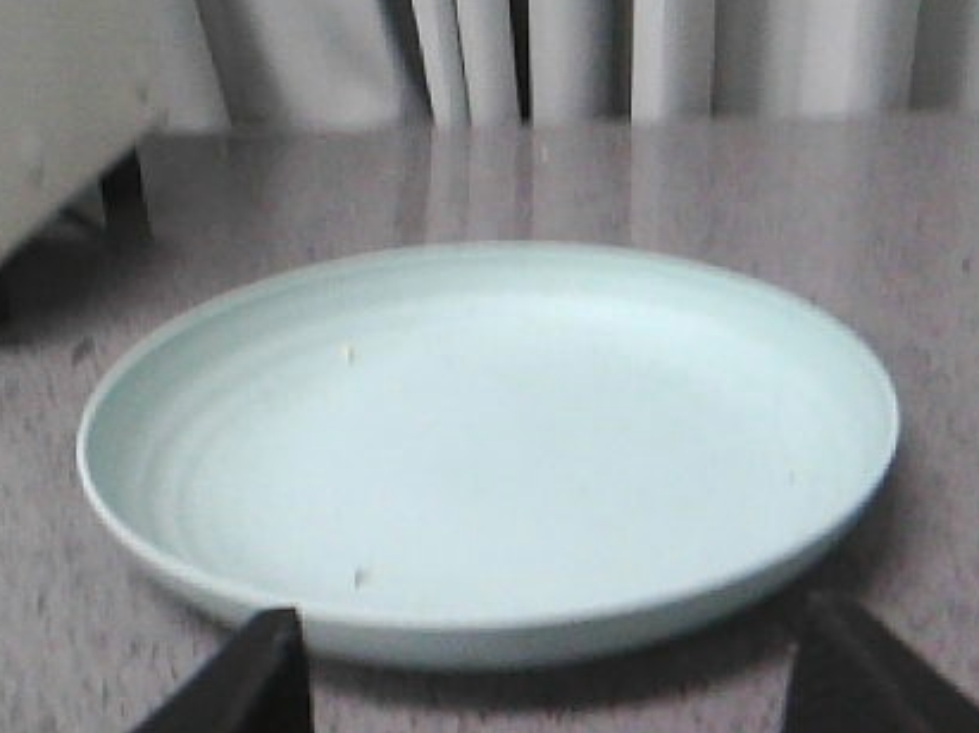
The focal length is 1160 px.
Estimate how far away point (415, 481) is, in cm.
30.0
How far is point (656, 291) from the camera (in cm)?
37.5
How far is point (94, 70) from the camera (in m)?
0.44
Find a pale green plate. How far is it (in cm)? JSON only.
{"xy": [503, 453], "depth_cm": 31.2}
